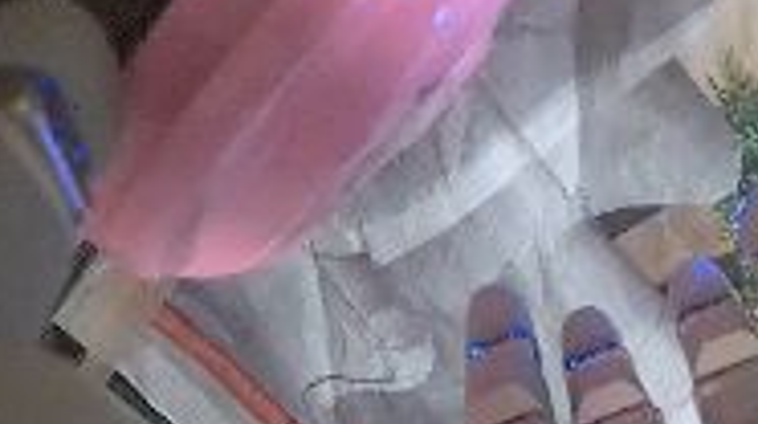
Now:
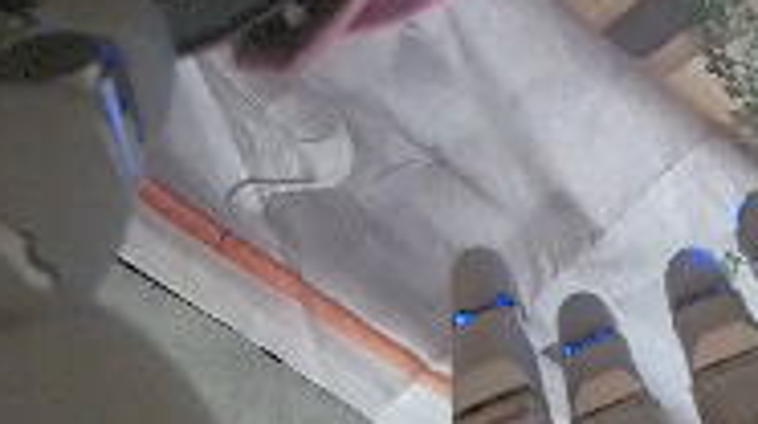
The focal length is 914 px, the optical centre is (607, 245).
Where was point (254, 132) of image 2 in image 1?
[351, 337]
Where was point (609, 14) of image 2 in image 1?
[666, 273]
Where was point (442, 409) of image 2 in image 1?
out of view
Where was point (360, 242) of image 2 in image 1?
out of view
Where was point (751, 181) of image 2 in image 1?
out of view
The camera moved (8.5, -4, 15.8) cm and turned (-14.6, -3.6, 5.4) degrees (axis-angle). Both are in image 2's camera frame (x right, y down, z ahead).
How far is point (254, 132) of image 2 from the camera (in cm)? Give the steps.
In image 1: (351, 337)
Lens distortion: small, but non-square pixels can throw off triangulation
Estimated depth ≈ 70.1 cm
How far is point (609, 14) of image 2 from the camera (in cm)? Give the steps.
In image 1: (666, 273)
Lens distortion: small, but non-square pixels can throw off triangulation
Estimated depth ≈ 55.4 cm
